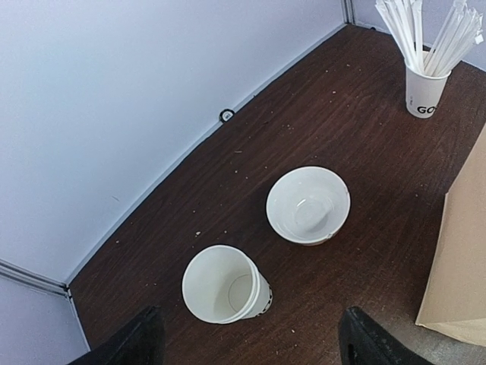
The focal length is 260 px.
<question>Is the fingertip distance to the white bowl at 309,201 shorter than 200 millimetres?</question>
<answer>nope</answer>
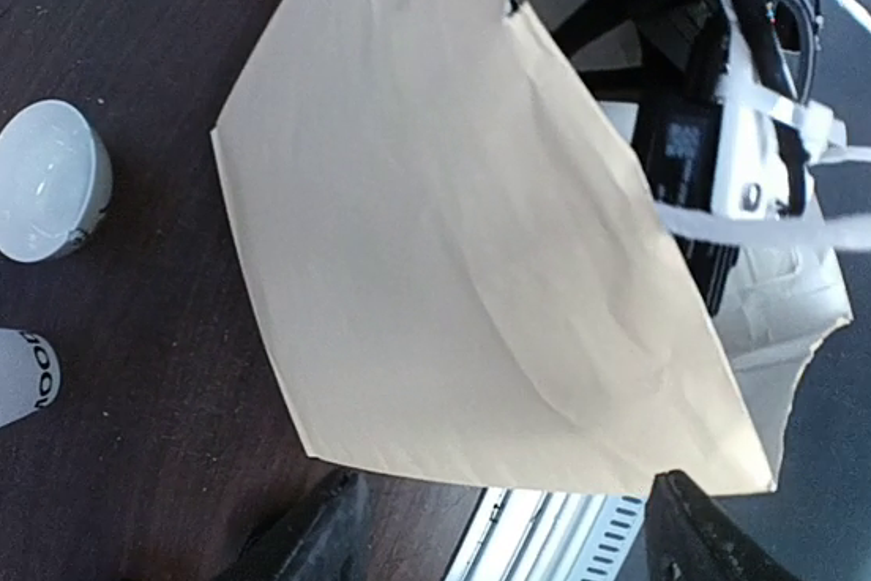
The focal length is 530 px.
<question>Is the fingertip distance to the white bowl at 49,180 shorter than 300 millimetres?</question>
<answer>nope</answer>
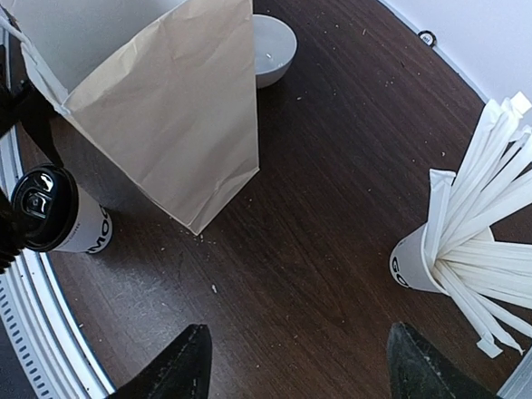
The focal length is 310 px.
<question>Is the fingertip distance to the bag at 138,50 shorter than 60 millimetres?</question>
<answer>nope</answer>
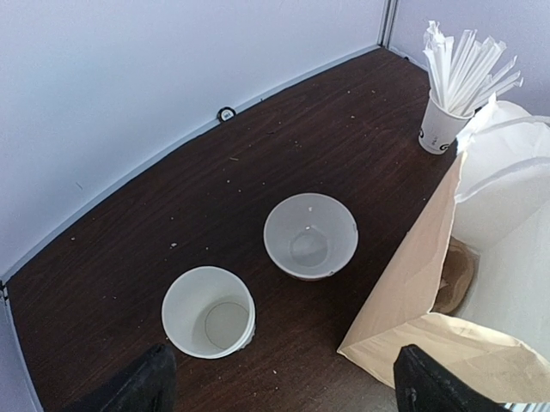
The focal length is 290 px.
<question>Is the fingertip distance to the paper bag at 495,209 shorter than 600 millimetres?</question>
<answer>yep</answer>
